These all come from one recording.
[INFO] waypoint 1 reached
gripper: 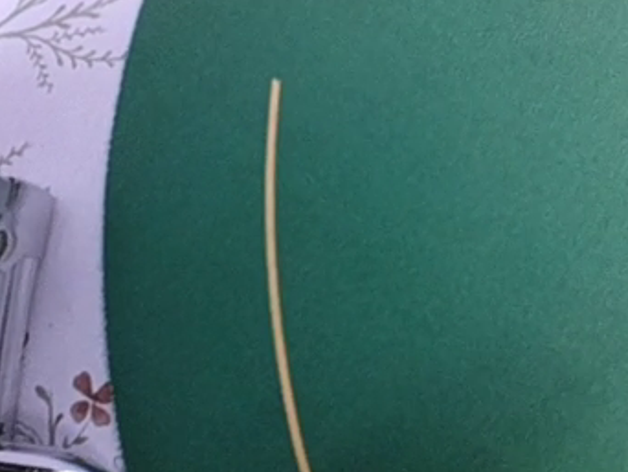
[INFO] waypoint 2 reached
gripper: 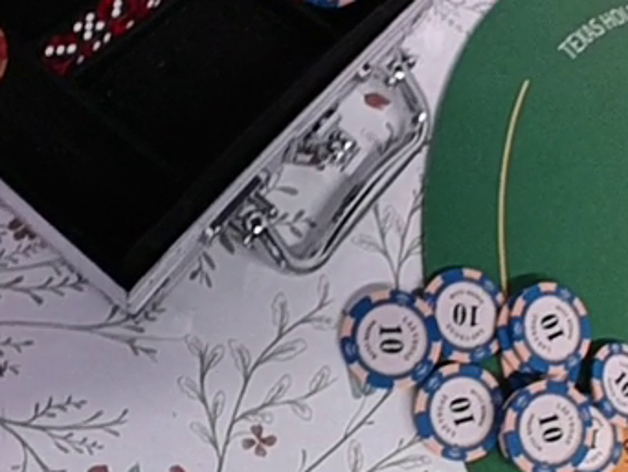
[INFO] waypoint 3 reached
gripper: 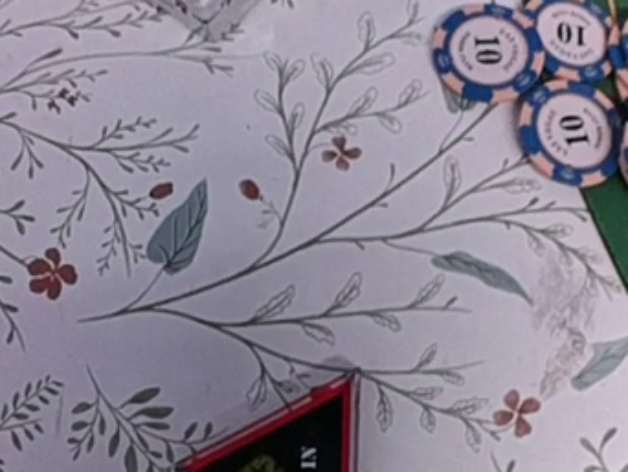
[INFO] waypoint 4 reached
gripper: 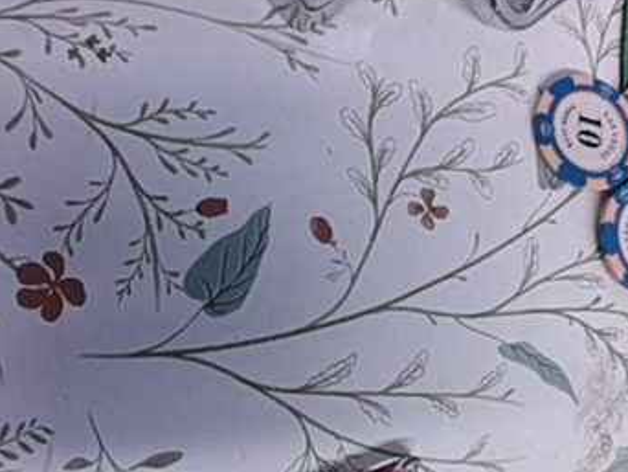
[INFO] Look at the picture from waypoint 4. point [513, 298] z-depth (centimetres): 18.5
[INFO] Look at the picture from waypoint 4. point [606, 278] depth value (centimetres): 19.4
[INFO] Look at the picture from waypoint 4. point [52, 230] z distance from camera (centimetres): 15.9
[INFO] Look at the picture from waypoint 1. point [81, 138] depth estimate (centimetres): 13.5
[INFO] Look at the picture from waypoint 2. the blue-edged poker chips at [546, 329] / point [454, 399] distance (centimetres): 5.0
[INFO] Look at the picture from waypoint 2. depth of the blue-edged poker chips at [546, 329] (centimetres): 24.9
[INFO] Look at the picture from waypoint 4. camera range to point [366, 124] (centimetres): 18.2
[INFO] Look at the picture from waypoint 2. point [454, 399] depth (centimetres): 23.9
